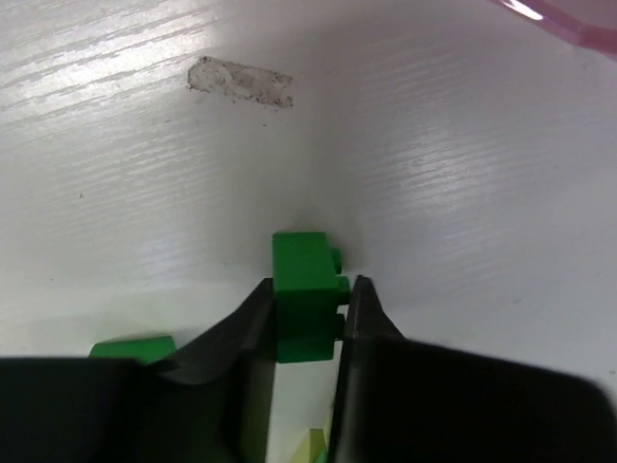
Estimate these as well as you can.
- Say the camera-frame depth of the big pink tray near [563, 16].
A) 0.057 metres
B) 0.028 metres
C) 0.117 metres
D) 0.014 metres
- C) 0.117 metres
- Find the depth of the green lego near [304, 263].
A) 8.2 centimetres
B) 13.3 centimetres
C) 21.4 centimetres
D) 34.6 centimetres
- B) 13.3 centimetres
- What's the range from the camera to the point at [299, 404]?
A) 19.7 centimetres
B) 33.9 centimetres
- A) 19.7 centimetres
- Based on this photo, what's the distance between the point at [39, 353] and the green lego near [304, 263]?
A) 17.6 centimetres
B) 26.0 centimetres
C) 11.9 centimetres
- C) 11.9 centimetres
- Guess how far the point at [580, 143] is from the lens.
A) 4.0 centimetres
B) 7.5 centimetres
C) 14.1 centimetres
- C) 14.1 centimetres
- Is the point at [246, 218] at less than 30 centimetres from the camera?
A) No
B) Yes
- B) Yes
